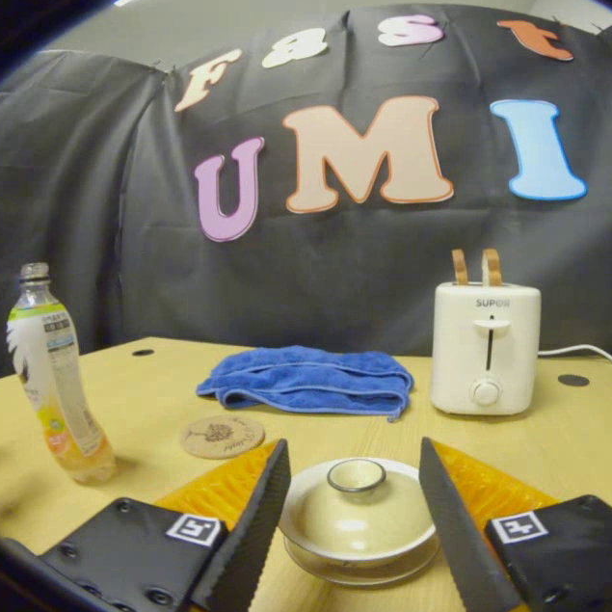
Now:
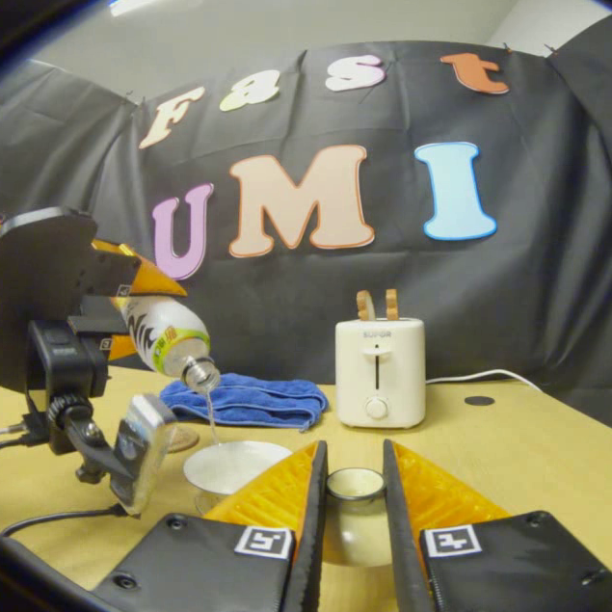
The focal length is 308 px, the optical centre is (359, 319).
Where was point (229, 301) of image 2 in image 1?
[287, 261]
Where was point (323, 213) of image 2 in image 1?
[394, 165]
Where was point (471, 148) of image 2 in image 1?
[550, 108]
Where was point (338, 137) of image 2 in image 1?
[403, 88]
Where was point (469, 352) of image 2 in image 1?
[558, 323]
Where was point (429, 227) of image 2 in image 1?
[514, 185]
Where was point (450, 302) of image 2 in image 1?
[542, 266]
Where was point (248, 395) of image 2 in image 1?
[322, 375]
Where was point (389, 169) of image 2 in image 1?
[464, 122]
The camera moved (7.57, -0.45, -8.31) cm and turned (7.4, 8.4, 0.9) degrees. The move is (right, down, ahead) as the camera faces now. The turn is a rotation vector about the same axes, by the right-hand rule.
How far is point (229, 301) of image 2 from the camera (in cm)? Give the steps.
In image 1: (287, 261)
Lens distortion: too large to triangulate
Depth ~ 84.3 cm
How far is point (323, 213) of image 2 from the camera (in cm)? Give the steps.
In image 1: (394, 165)
Lens distortion: too large to triangulate
Depth ~ 78.7 cm
